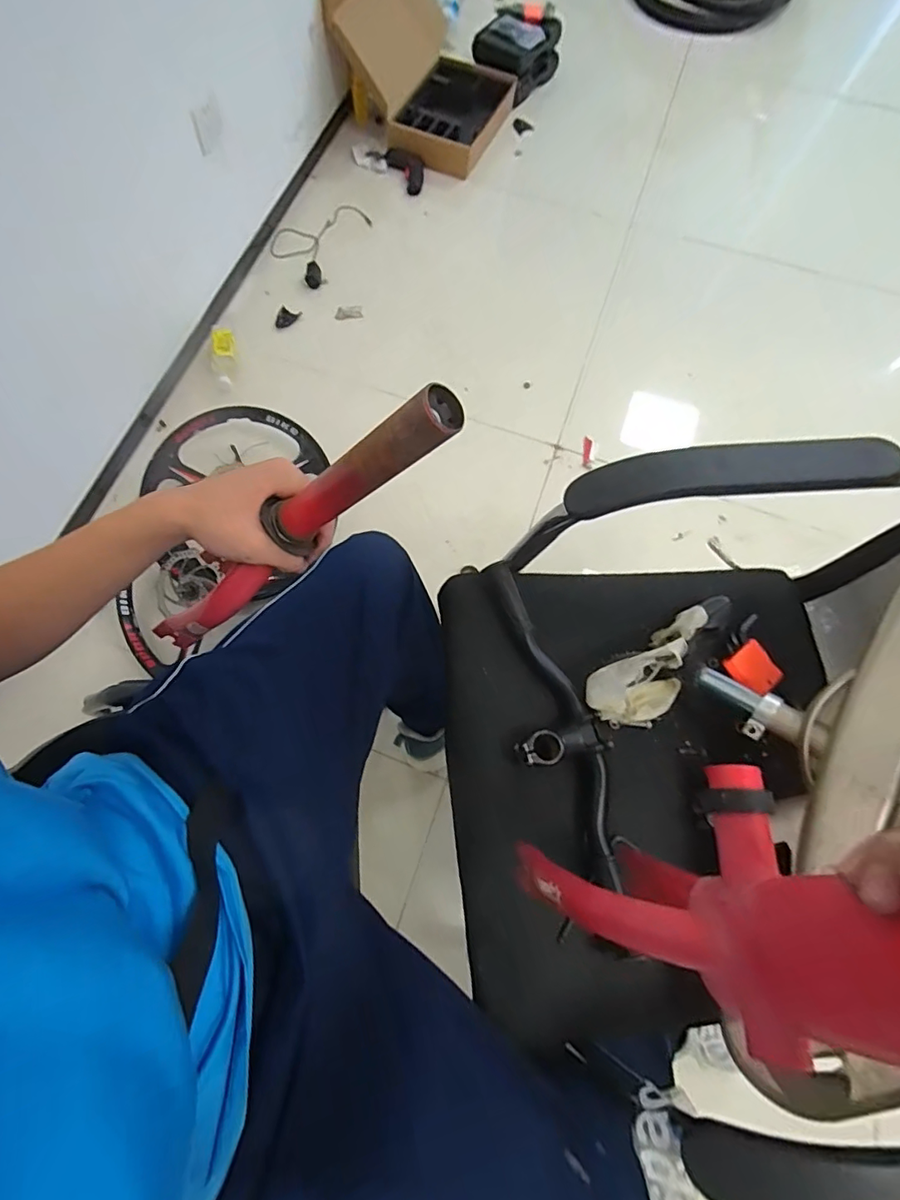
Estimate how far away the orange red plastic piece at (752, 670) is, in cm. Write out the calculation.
Opposite edges: (736, 649), (772, 692)
True size ≈ 6.2 cm
Size in the image = √((772 − 736)² + (692 − 649)²) = 56 px
Focal length ≈ 520 px
Depth = focal length × true size ÷ size in the image = 520 × 6.2 ÷ 56 = 57.6 cm
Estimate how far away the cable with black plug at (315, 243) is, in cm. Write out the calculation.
Opposite edges: (365, 212), (304, 284)
True size ≈ 25.9 cm
Size in the image = √((365 − 304)² + (284 − 212)²) = 94 px
Depth = focal length × true size ÷ size in the image = 520 × 25.9 ÷ 94 = 143.3 cm
